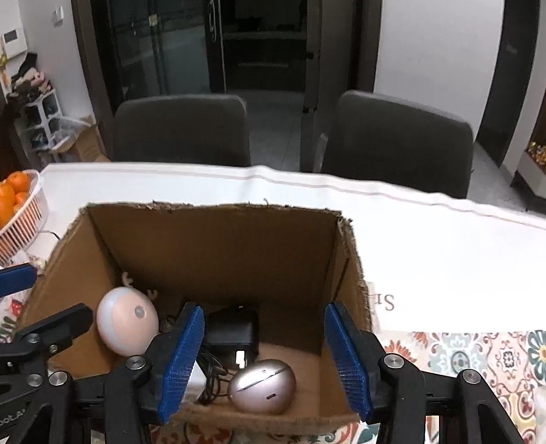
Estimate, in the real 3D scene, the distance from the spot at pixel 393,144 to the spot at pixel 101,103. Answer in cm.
159.4cm

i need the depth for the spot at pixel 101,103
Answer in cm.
133.5cm

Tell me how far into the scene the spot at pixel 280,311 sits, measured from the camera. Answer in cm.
28.9cm

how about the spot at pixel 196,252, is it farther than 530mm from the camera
no

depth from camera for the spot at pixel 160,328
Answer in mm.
264mm

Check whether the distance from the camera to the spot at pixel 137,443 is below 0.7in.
no

